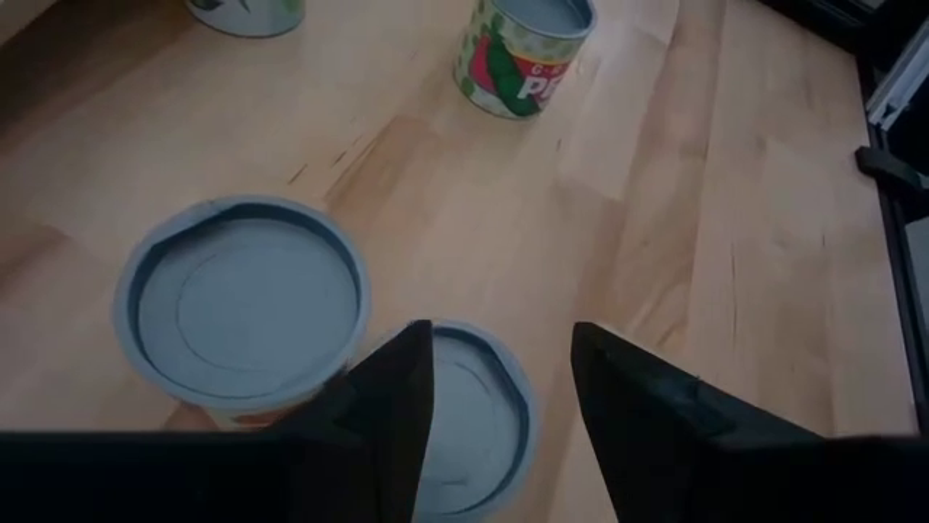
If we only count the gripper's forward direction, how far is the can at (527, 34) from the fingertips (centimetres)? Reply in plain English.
To be level with the can at (527, 34), the gripper must still advance 16.4 cm.
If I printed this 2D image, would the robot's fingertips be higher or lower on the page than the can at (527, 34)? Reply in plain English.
In the 2D image, the robot's fingertips appear lower than the can at (527, 34).
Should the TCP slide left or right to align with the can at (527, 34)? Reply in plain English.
To reach the can at (527, 34), the hand has to go right.
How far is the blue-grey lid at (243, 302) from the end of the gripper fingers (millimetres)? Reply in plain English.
Straight-line range from the fingertips to the blue-grey lid at (243, 302): 80 mm.
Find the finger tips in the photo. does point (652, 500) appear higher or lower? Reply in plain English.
Point (652, 500) is lower in the photo.
